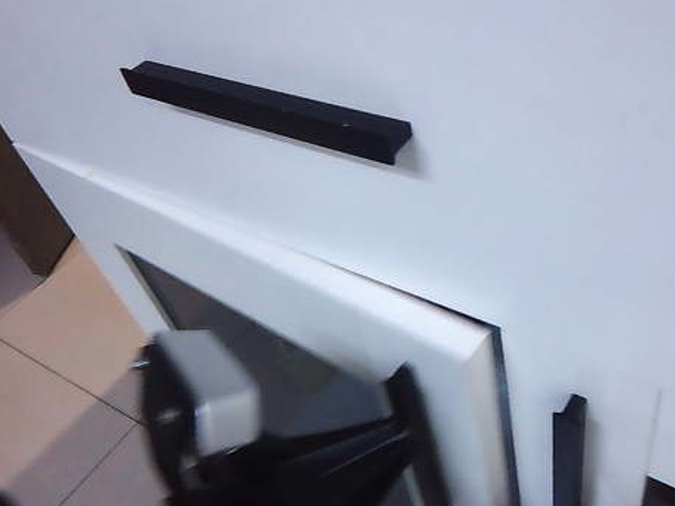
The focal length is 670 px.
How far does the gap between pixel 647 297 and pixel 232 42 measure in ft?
0.59

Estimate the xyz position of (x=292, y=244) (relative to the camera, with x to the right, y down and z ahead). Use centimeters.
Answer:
(-2.3, -0.4, 34.6)

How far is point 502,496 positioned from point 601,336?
17.1 cm

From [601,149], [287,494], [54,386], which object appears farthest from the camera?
[54,386]

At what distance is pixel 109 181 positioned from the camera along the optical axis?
1.401 feet

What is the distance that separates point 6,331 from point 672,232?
1659 mm

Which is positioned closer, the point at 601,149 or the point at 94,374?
the point at 601,149

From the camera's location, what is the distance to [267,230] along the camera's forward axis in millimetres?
352

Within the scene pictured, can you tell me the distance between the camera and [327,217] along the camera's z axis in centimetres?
31.1

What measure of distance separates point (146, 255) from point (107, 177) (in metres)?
0.06

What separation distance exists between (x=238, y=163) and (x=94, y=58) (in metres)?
0.09

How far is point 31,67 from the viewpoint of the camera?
383 mm

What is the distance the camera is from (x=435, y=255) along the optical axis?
28.1cm

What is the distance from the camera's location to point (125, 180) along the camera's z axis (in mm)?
412

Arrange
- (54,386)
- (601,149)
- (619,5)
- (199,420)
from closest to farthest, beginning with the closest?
(619,5) < (601,149) < (199,420) < (54,386)

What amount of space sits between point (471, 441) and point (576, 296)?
127 mm

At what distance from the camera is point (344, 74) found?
0.794 ft

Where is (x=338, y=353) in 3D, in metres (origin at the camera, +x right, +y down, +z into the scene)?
(0.001, 0.056, 0.376)

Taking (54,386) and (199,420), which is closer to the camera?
(199,420)

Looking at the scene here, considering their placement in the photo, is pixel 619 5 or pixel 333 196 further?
pixel 333 196

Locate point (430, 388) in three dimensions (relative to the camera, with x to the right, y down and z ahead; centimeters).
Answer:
(4.6, 6.7, 33.0)

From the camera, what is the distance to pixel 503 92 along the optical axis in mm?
205

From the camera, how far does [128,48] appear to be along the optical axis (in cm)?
31.4
